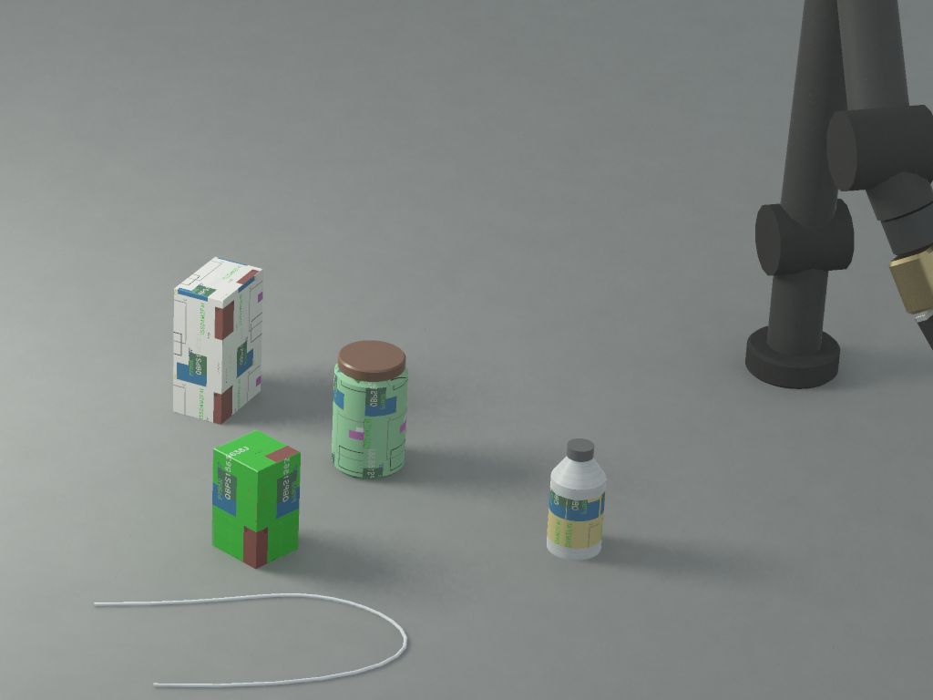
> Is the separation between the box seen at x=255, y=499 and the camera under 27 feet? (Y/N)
Y
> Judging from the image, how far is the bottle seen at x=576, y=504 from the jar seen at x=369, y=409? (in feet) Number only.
0.9
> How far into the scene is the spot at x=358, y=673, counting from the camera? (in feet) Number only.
12.2
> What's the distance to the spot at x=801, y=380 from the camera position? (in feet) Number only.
14.2
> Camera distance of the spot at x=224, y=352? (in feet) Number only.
13.6
